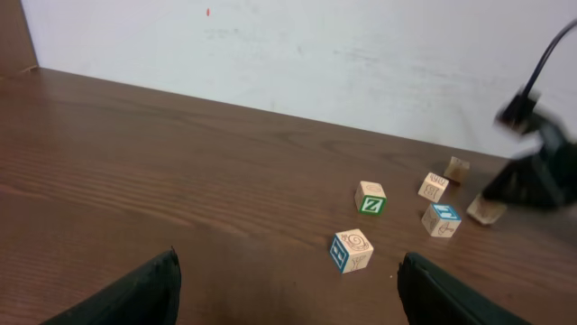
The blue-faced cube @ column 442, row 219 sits 35.1cm from the camera.
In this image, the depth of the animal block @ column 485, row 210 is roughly 39.3cm.
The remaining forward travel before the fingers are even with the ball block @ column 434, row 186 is 29.5cm.
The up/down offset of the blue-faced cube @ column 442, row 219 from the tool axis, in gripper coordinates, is 14.4cm down.
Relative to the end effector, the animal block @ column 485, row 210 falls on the right.
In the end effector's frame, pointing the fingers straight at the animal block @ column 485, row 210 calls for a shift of 26.4cm right and 15.9cm down.
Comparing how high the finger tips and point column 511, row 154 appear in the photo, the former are lower.
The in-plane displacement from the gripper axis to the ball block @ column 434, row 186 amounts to 20.8cm right and 14.5cm down.
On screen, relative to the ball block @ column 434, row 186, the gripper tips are lower.
